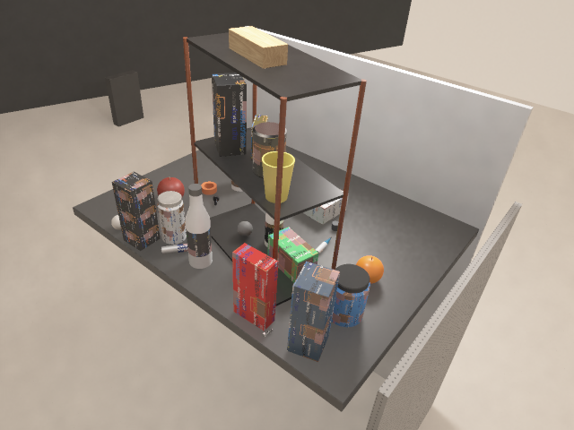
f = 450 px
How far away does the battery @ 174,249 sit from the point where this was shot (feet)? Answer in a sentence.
The depth of the battery @ 174,249 is 3.9 feet.
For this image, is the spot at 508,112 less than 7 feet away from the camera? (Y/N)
Y.
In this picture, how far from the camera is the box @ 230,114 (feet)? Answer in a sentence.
The camera sees the box @ 230,114 at a depth of 3.4 feet.
